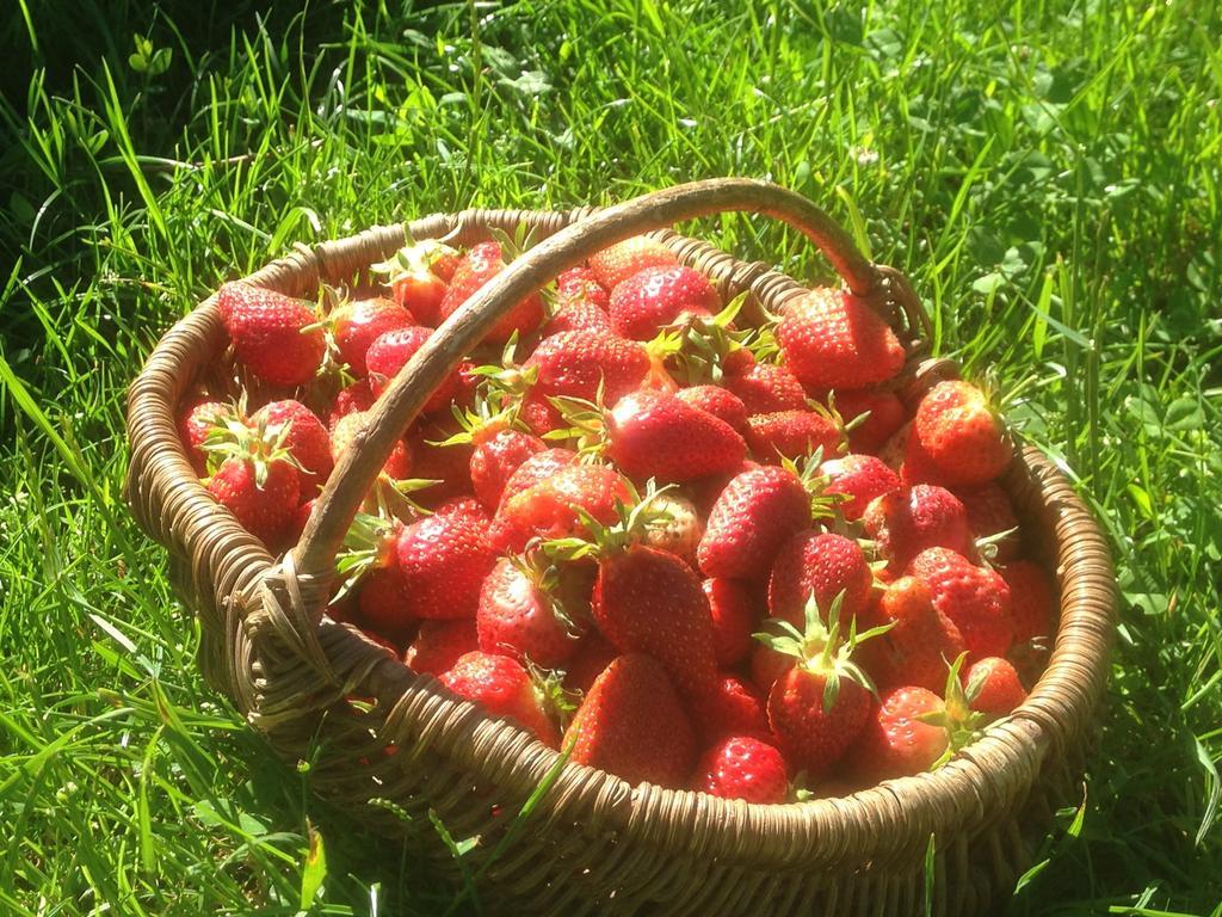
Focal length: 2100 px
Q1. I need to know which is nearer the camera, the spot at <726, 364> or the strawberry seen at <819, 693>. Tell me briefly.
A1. The strawberry seen at <819, 693>, I think.

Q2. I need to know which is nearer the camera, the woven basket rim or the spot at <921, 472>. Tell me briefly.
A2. The woven basket rim, I think.

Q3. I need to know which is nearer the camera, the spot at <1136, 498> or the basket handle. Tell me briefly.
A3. The basket handle, I think.

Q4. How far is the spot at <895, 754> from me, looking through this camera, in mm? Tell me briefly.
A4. It's roughly 585 mm from the lens.

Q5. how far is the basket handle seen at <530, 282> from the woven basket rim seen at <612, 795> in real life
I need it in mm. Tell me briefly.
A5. Around 144 mm.

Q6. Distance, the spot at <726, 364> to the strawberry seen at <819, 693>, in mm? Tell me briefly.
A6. Estimated: 148 mm.

